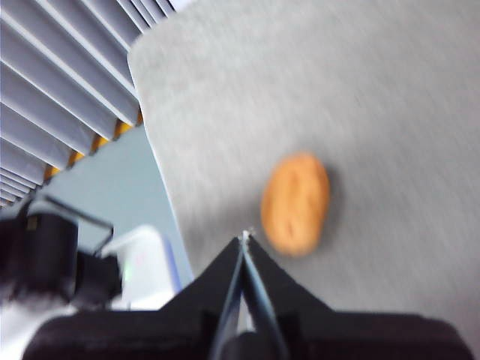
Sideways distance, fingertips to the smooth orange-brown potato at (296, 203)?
Looks like 46mm to the right.
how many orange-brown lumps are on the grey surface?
There's just one.
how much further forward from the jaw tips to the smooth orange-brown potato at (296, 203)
Close to 159mm.
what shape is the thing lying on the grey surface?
It's a rounded oval, longer than it is wide.
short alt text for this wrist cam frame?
Blurry orange-brown oval object on a grey surface
